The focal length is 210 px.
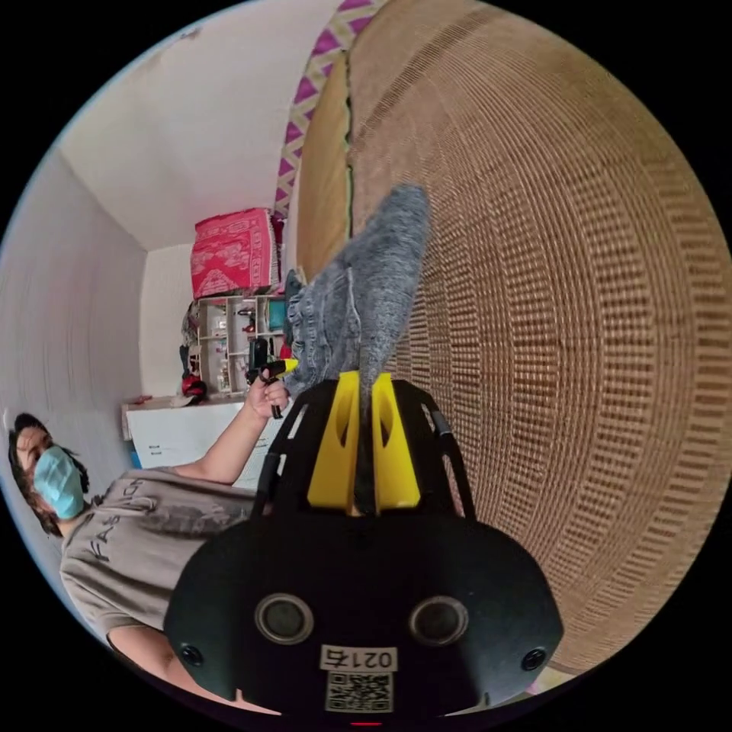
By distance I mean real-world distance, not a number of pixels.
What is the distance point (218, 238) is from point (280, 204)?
863mm

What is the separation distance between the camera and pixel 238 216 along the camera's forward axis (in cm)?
184.0

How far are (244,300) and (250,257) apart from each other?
2.079ft

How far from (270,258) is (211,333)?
1385mm

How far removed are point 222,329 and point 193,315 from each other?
468 millimetres

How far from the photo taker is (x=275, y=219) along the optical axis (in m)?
2.031

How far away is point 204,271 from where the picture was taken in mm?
2000

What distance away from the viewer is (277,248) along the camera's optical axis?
84.34 inches

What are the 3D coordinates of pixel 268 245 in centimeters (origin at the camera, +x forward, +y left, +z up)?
(201.9, 113.9, 147.0)

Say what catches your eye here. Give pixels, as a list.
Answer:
- straw mat (571,268)
- grey jeans (373,281)

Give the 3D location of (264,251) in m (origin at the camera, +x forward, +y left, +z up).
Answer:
(2.035, 1.184, 1.404)

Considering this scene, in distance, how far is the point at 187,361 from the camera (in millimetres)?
2395

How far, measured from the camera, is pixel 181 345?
2.358 m

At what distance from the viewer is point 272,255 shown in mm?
2078

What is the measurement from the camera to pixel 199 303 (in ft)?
7.462
